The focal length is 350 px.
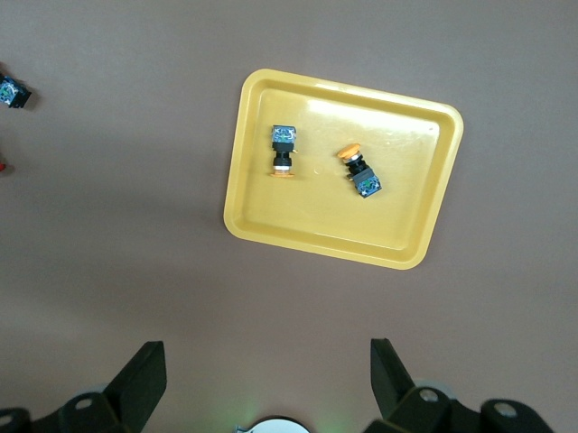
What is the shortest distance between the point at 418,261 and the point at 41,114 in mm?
664

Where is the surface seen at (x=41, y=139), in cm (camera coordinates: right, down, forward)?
(-41.9, -13.2, 57.9)

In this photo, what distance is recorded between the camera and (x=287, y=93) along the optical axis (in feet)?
1.77

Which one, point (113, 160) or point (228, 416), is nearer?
point (113, 160)

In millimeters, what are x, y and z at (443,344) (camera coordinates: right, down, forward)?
(274, 226, 622)

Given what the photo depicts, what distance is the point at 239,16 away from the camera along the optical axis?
51.6 cm

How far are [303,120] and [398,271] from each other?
0.979 feet

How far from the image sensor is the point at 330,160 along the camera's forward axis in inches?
22.05

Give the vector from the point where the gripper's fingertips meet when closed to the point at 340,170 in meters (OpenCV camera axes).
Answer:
(0.091, -0.137, 0.399)

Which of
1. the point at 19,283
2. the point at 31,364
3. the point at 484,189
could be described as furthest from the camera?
the point at 31,364

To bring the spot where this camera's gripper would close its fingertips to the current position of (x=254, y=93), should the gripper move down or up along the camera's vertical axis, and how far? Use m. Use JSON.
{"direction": "up", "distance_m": 0.246}

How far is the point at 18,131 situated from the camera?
57.8cm

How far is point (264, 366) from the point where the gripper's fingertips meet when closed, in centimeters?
54.0

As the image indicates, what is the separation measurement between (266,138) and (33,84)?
0.39m

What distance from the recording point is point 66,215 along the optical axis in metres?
0.61

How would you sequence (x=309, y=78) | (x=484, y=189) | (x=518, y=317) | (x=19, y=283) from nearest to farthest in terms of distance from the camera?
(x=309, y=78) < (x=484, y=189) < (x=518, y=317) < (x=19, y=283)

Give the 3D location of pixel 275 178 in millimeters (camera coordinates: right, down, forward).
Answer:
(-26, -65, 573)

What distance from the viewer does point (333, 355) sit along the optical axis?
0.64 metres

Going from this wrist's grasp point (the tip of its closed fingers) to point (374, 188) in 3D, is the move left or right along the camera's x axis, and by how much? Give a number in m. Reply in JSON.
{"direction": "right", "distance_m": 0.139}

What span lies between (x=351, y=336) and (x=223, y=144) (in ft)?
1.32

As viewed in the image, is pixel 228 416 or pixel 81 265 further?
pixel 228 416

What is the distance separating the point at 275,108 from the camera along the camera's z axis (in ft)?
1.79

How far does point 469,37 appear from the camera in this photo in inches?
19.80

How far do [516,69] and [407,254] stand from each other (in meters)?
0.32

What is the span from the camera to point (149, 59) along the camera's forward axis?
0.54 metres

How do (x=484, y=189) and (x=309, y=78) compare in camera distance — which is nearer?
(x=309, y=78)

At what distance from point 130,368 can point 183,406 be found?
66.7 centimetres
